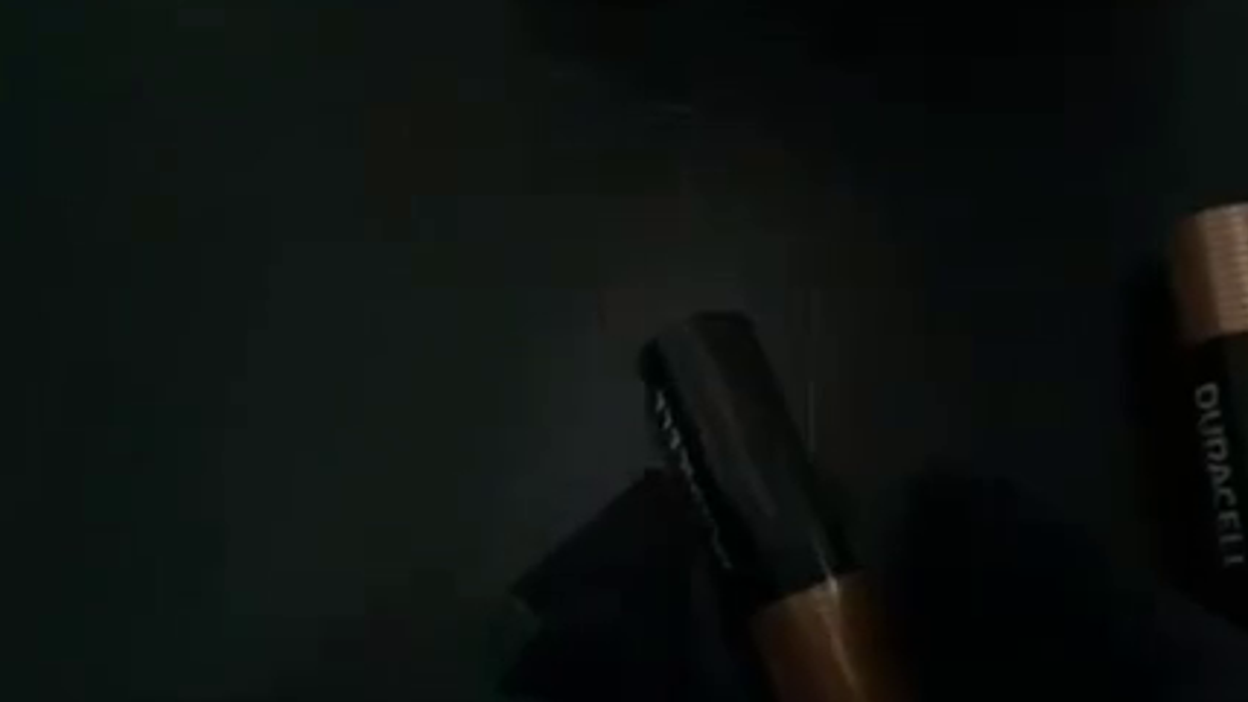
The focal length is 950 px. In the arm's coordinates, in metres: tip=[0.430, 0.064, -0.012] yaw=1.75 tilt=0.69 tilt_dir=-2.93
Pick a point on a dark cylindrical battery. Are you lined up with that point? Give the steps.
Dark cylindrical battery: at (721, 415)
Spot straight below the gripper: (791, 509)
Gap right in the image: about -0.008 m
Gap up in the image: about 0.007 m
Image right, in the arm's axes = (cos(yaw), sin(yaw)) = (cos(1.75), sin(1.75)) = (-0.178, 0.984)
Image up, in the arm's axes = (-sin(yaw), cos(yaw)) = (-0.984, -0.178)
Move = gap right * image right + gap up * image up = -0.008 * (-0.178, 0.984) + 0.007 * (-0.984, -0.178) = (-0.005, -0.009) m
Target = tip + move = (0.430, 0.064) + (-0.005, -0.009) = (0.425, 0.055) m
Distance to move = sqrt((-0.005)^2 + (-0.009)^2) = 0.010 m
Lined up (within 0.02 m)? 0.010 < 0.02, so yes
